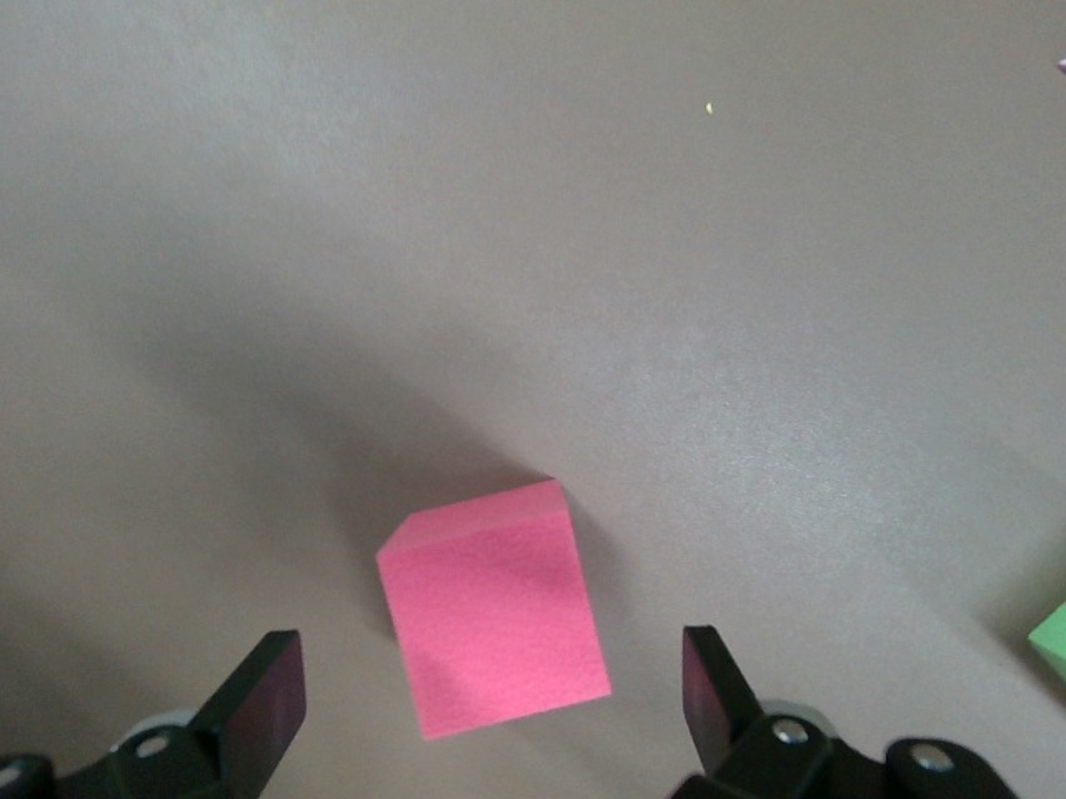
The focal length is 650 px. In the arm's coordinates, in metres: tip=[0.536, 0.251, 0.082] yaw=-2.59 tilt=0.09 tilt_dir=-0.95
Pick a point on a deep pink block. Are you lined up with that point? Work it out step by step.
Deep pink block: at (483, 581)
Spot straight below the gripper: (500, 599)
Offset right in the picture: about -0.004 m
Offset up in the picture: about 0.006 m
Picture right, in the arm's axes = (cos(yaw), sin(yaw)) = (cos(-2.59), sin(-2.59)) = (-0.852, -0.524)
Picture up, in the arm's axes = (-sin(yaw), cos(yaw)) = (0.524, -0.852)
Move = offset right * picture right + offset up * picture up = -0.004 * (-0.852, -0.524) + 0.006 * (0.524, -0.852) = (0.007, -0.003) m
New position = tip + move = (0.536, 0.251) + (0.007, -0.003) = (0.543, 0.248) m
Length of the move = sqrt(0.007^2 + (-0.003)^2) = 0.008 m
Lined up (within 0.02 m)? 0.008 < 0.02, so yes
